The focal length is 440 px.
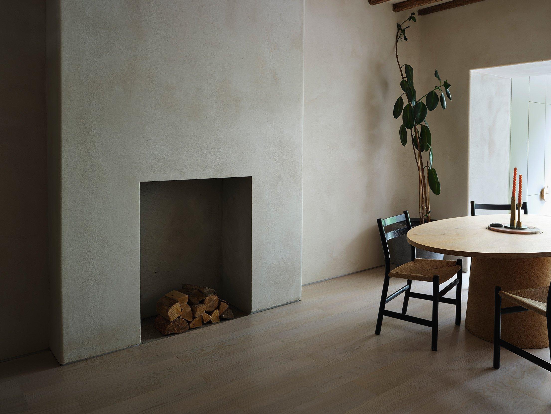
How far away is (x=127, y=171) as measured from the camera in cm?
297

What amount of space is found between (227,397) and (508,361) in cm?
183

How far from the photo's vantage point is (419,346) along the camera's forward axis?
10.2ft

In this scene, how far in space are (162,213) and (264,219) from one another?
0.84 m

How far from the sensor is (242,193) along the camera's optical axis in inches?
148

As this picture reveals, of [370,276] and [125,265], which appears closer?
[125,265]

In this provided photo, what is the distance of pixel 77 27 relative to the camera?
8.81 ft

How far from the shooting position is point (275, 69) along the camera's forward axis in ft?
12.0

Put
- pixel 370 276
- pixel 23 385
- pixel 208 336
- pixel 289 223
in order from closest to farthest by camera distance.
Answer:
pixel 23 385, pixel 208 336, pixel 289 223, pixel 370 276

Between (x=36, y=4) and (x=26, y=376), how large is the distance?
235 cm

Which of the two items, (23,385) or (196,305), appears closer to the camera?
(23,385)

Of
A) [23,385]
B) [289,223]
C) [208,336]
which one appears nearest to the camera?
[23,385]

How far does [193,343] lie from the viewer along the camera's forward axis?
10.4 ft

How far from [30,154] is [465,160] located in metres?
4.38

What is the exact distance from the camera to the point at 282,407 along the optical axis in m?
2.38

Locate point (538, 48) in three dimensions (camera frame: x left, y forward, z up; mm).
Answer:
(-2645, 4447, 1597)

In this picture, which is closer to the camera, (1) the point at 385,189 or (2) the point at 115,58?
(2) the point at 115,58

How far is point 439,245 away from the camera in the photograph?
2.78m

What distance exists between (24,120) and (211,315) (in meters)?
1.94

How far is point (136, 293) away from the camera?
10.2ft

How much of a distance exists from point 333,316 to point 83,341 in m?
1.91

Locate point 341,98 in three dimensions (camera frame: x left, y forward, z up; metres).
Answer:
(-0.69, 4.67, 1.15)

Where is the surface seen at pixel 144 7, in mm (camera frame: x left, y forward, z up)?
(871, 2928, 1321)
